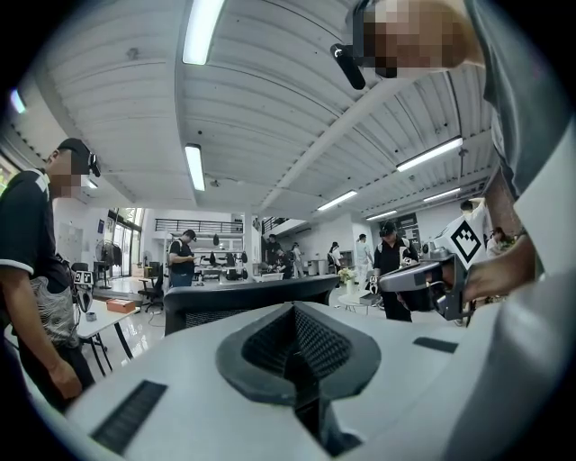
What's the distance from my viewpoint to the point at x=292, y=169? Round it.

Approx. 2.5m.

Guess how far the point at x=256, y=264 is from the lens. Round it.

Approx. 5.6m.

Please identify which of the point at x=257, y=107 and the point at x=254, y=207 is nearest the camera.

The point at x=257, y=107.

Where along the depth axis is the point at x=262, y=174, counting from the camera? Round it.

Approx. 2.7m.

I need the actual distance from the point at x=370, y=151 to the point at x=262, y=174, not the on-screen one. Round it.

Approx. 2.1m.

